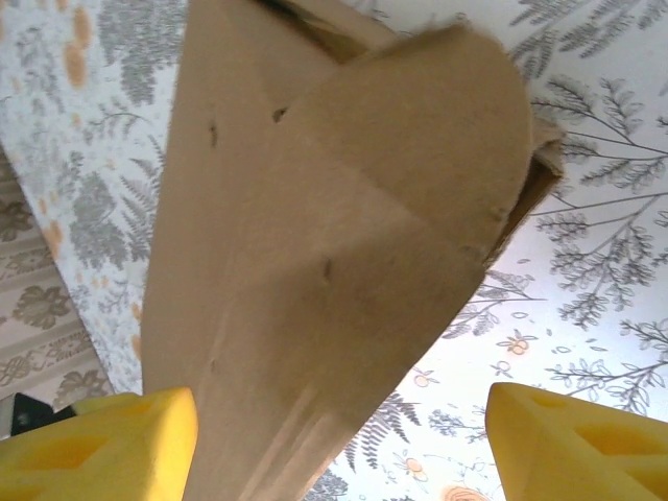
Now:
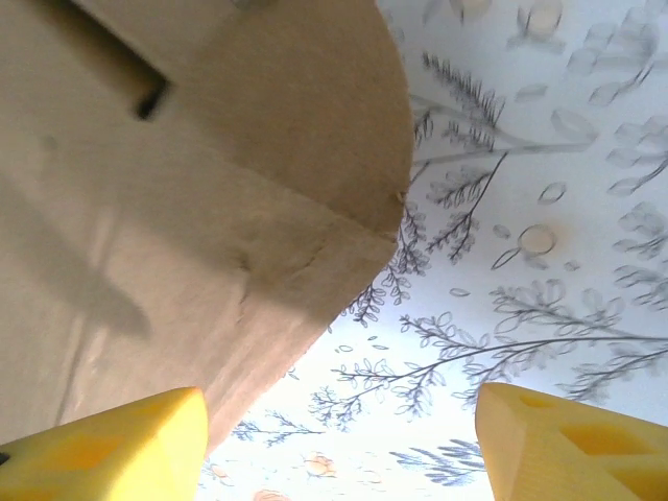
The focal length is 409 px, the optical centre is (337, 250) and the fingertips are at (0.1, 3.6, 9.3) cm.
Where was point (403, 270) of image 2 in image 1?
[627, 281]
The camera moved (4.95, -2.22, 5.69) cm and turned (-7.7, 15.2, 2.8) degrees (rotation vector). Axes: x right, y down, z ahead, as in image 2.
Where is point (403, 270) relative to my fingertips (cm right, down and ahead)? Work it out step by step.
In image 1: (627, 281)
Lens distortion: small
Without the rotation = (627, 281) rotated by (7.7, -15.2, -2.8) degrees = (487, 215)
Disparity in x = 487 - 403 = 84 px
Pixels from centre = 487 - 337 = 150 px
Depth = (focal length * move right - pixels from centre * move ahead) / disparity = (409 * 4.95 - 150 * 5.69) / 84 = (2024.55 - 853.5) / 84 = 1171.05 / 84 = 13.9 cm
Right of the camera = (x - centre x) * depth / focal length = (403 - 337) * 13.9 / 409 = 2.2 cm
Down from the camera = (y - centre y) * depth / focal length = (270 - 250) * 13.9 / 409 = 0.7 cm
Offset = (right, down, depth) - fingertips = (2.2, 0.7, 13.9) - (0.1, 3.6, 9.3) = (2.1, -2.9, 4.6) cm
Between the fingers? no
